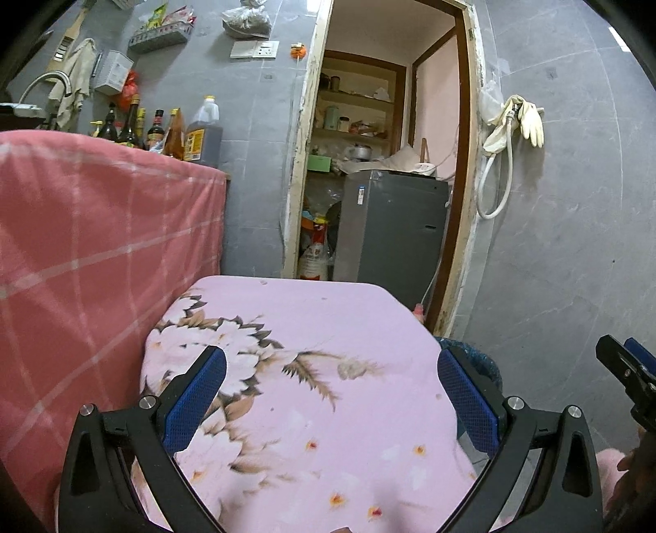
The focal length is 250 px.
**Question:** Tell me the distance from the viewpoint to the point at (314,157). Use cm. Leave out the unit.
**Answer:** 178.0

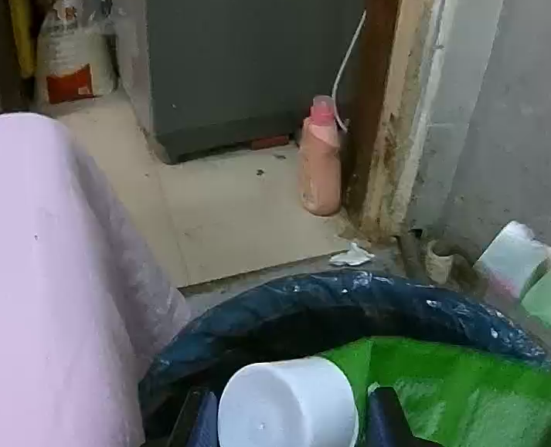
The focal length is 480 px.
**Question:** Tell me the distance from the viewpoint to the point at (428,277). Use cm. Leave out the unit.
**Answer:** 79.8

